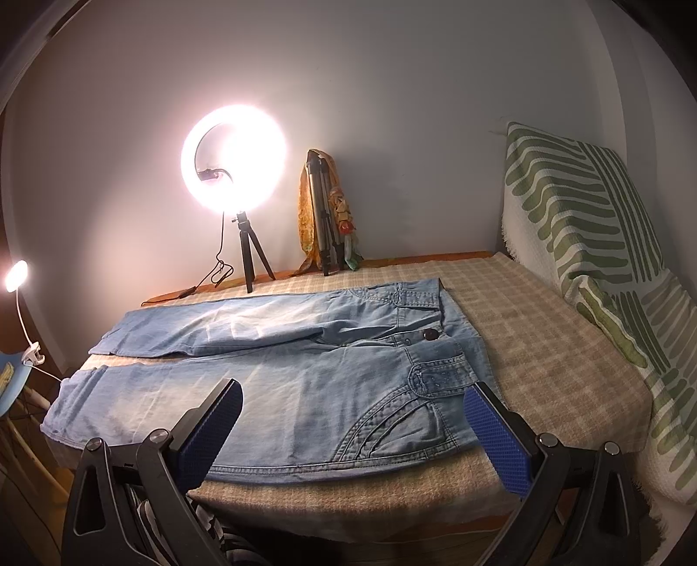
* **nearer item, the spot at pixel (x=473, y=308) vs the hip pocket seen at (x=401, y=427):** the hip pocket seen at (x=401, y=427)
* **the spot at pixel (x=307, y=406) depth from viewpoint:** 313mm
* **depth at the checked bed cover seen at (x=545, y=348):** 330mm
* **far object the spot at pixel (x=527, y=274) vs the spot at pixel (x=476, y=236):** the spot at pixel (x=476, y=236)
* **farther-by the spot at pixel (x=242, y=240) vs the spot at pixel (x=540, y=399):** 369mm
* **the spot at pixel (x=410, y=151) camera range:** 611mm
